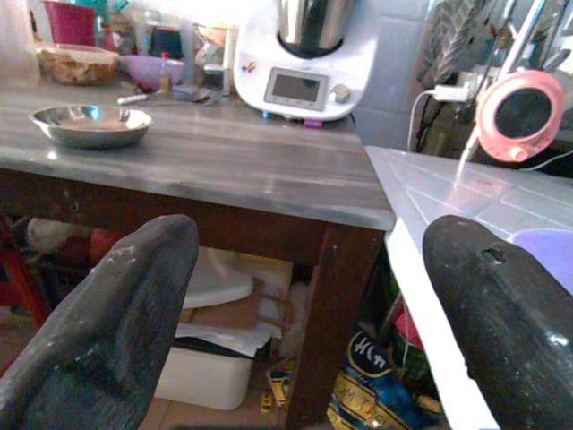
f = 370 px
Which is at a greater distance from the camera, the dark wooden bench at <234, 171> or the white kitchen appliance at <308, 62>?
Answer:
the white kitchen appliance
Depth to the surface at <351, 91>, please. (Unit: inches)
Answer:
approx. 28.7 in
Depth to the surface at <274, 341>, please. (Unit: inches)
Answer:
approx. 33.8 in
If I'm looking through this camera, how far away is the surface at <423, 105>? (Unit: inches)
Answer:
approx. 37.2 in
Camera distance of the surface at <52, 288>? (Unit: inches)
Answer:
approx. 39.7 in
